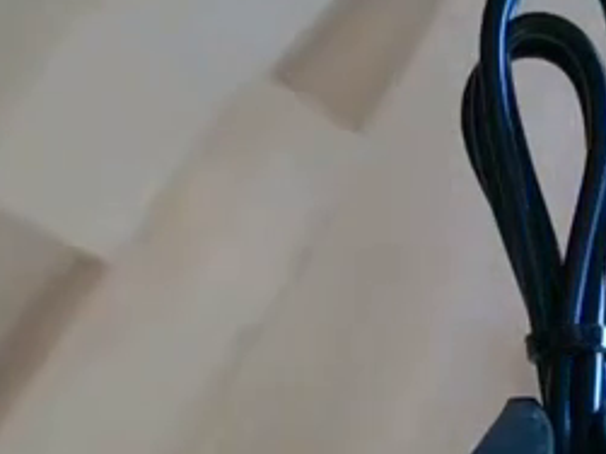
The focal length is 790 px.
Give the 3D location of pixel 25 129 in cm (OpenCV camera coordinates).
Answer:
(-7.1, -2.5, 23.6)

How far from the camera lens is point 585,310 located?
10.3cm

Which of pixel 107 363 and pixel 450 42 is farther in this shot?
pixel 450 42

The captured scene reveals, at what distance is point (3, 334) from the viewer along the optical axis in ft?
0.740

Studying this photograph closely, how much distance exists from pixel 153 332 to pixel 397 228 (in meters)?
0.075

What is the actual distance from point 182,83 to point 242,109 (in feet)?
0.058

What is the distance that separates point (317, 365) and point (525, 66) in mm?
119

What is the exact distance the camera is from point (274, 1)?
9.85 inches

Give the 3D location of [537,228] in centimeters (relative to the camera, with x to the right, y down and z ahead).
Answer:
(3.4, 0.0, 11.0)

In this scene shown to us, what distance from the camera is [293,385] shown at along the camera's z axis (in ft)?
0.754

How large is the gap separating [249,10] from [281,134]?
0.038 m

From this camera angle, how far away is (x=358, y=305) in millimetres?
236

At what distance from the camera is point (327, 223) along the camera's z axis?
24.0cm

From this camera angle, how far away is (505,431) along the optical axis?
0.289ft

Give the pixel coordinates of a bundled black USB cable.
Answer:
(583, 129)

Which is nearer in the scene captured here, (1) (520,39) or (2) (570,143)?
(1) (520,39)

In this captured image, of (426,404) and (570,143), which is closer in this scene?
(426,404)

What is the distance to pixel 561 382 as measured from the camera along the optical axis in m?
0.098
